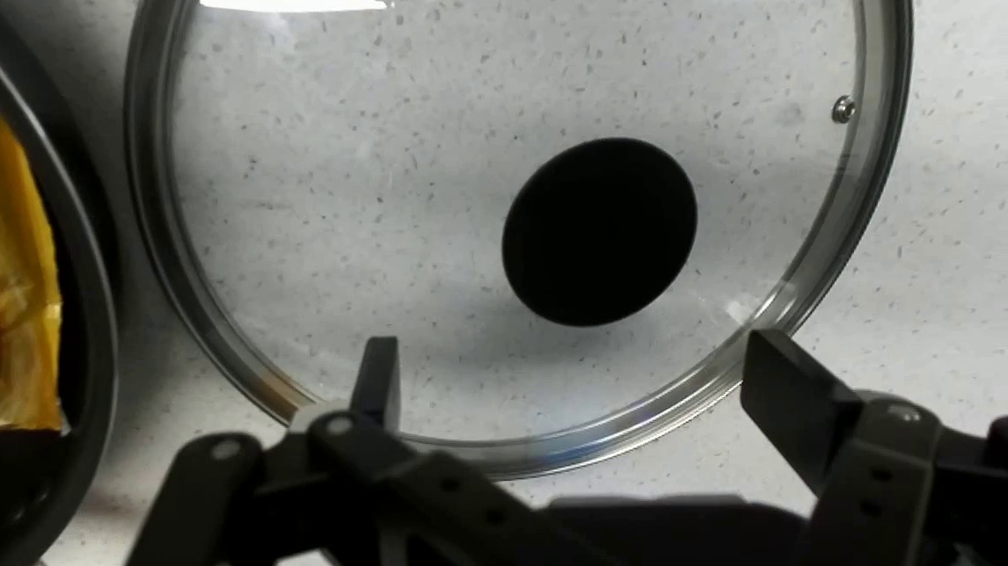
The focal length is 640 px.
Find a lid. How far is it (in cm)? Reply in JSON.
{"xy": [618, 159], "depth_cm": 17.4}
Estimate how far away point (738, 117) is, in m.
0.249
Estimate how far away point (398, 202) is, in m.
0.242
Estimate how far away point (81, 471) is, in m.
0.211
